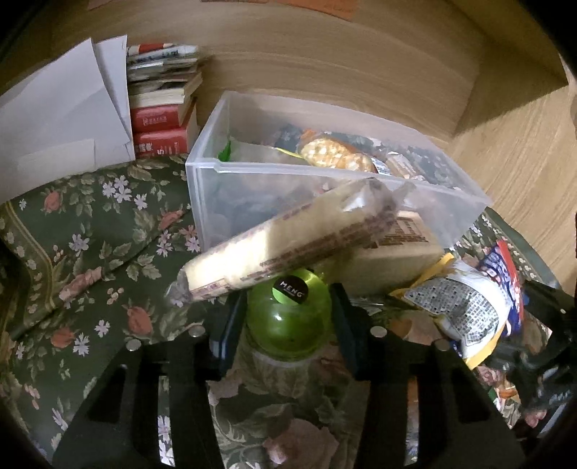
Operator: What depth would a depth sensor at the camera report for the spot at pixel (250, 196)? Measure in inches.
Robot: approximately 4.4 in
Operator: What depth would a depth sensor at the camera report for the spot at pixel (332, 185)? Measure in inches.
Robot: approximately 4.5 in
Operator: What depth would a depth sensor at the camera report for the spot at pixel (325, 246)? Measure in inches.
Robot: approximately 2.8 in
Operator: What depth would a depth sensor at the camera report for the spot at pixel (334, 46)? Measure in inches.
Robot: approximately 8.9 in
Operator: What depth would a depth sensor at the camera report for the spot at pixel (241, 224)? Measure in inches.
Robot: approximately 5.1 in
